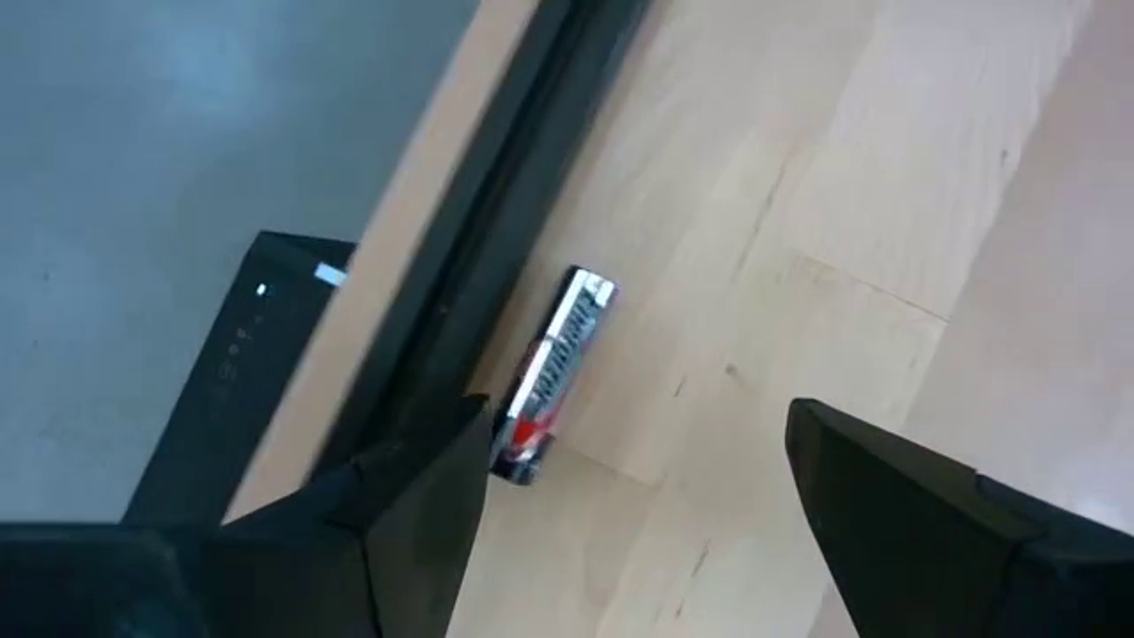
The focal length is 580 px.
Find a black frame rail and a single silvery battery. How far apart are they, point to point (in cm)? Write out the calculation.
Black frame rail: at (479, 266), depth ≈ 12.2 cm
Single silvery battery: at (553, 371), depth ≈ 12.6 cm
Offset across the image ≈ 2.7 cm
Depth offset = 12.6 − 12.2 = 0.4 cm
Distance = √(offset across the image² + depth offset²) = √(2.7² + 0.4²) = 2.7 cm
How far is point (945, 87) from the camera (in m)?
0.14
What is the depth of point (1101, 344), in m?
0.14
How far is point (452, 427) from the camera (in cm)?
9.1
